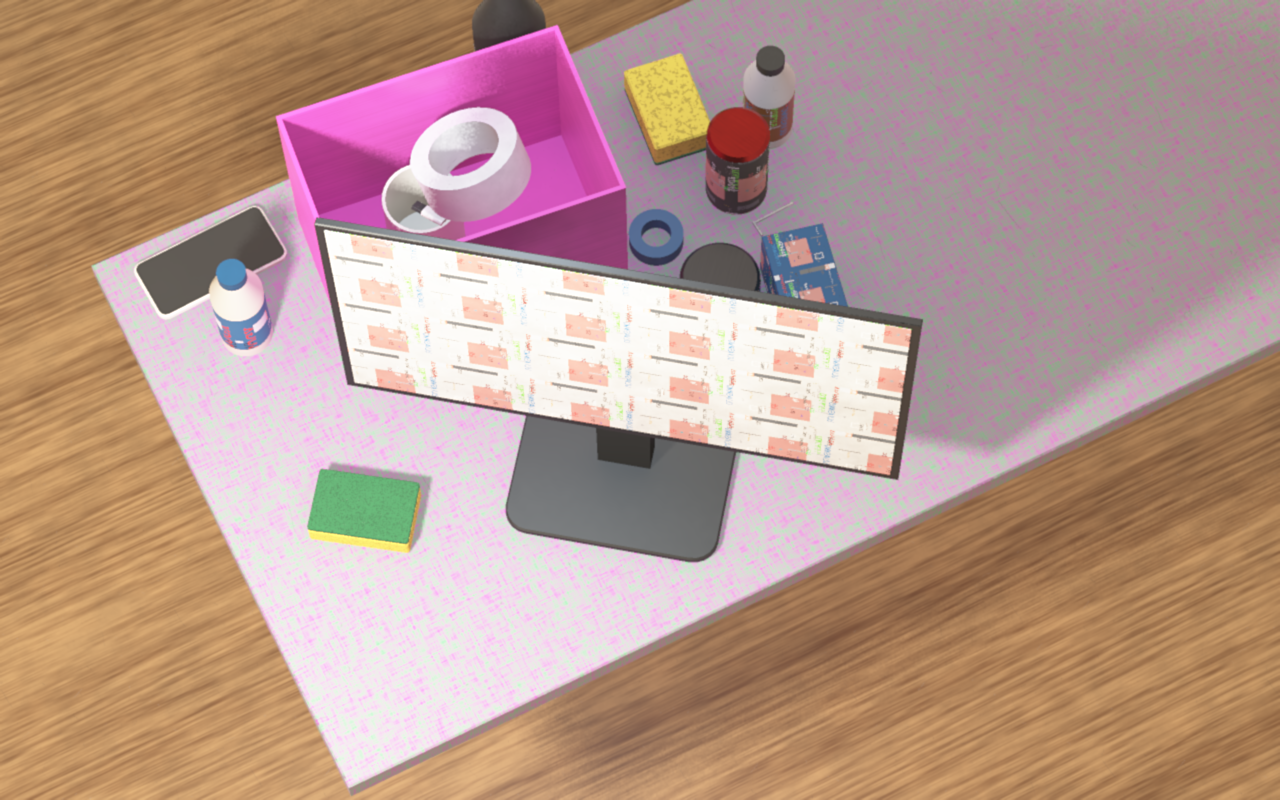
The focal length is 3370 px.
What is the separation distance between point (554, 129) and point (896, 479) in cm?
57.4

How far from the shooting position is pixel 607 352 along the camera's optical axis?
3183mm

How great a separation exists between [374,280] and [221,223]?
47.5cm

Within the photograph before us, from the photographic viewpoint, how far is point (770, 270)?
3.47 metres

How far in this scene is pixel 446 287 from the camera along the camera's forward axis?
312.2 centimetres

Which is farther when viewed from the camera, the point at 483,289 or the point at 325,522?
the point at 325,522

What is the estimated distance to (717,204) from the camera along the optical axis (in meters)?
3.56

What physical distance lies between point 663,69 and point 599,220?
29.1 centimetres

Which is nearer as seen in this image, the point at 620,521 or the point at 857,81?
the point at 620,521

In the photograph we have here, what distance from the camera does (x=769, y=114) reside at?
139.26 inches

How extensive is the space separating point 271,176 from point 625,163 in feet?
3.39

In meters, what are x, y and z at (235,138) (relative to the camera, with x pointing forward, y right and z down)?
(4.538, -0.545, -0.353)

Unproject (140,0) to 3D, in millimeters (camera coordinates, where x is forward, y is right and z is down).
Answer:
(4630, -687, -550)

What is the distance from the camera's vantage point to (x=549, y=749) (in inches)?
164.19

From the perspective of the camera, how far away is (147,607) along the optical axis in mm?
4254

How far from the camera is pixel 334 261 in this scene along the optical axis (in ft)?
10.23

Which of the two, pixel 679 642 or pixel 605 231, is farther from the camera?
pixel 679 642

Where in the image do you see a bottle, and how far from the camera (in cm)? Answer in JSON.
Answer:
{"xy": [771, 92], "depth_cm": 350.6}
